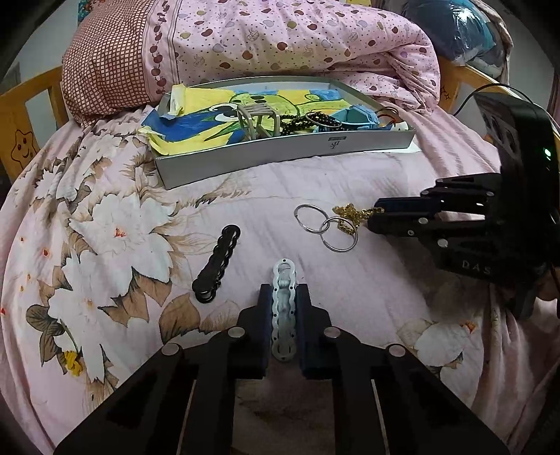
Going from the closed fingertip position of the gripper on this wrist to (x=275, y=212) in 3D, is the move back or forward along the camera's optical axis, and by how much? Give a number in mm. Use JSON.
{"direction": "forward", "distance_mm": 33}

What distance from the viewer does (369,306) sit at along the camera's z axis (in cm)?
12.3

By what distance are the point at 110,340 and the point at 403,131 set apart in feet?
1.232

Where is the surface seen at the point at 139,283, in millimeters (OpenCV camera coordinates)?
(-94, 32, 118)

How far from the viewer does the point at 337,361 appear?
0.065 metres

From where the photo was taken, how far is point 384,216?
0.495ft

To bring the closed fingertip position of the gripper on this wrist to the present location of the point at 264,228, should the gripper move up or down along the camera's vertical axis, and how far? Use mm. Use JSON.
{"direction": "up", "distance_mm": 40}

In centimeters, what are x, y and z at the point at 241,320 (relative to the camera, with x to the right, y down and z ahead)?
(-1.8, 3.8, 8.9)

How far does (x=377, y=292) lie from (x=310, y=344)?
0.076 m

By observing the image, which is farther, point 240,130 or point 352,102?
point 352,102

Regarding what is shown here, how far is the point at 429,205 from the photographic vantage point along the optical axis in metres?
0.141

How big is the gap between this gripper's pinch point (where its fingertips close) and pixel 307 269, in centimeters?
2.3

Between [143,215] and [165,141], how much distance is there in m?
0.104

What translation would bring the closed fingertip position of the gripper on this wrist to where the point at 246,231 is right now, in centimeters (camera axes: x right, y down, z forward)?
(-2.4, -3.8, 2.0)

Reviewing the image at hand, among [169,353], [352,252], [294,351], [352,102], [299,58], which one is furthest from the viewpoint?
[352,102]

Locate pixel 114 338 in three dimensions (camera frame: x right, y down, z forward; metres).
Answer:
(-0.102, 0.063, 0.090)

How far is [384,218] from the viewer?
0.151 meters

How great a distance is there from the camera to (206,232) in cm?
14.8

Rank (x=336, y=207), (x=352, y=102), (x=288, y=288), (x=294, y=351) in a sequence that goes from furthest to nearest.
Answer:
(x=352, y=102) → (x=336, y=207) → (x=288, y=288) → (x=294, y=351)

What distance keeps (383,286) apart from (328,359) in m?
0.084

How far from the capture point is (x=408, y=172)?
0.221 m

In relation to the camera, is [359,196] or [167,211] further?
[359,196]

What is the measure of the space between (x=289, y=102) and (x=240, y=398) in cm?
39.8

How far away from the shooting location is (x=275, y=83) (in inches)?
13.68

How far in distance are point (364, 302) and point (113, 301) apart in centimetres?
16.3

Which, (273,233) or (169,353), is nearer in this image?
(169,353)

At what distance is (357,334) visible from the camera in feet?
0.366
